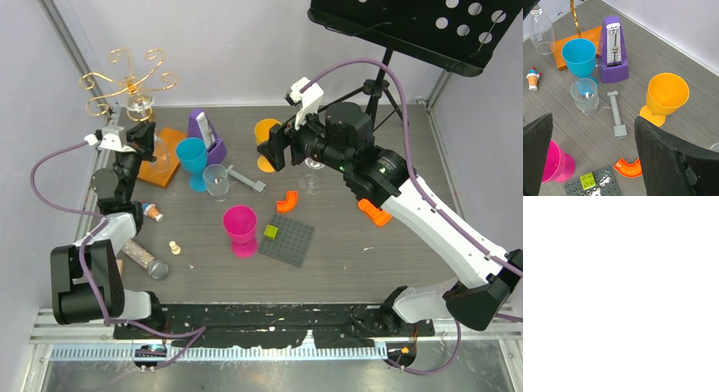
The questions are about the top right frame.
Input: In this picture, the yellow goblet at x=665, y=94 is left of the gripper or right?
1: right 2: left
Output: 1
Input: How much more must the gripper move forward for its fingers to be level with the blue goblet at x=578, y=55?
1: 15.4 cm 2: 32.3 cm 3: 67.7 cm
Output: 2
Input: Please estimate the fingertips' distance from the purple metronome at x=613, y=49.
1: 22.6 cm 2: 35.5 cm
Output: 2
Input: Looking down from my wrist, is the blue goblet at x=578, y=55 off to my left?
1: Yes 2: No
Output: 1
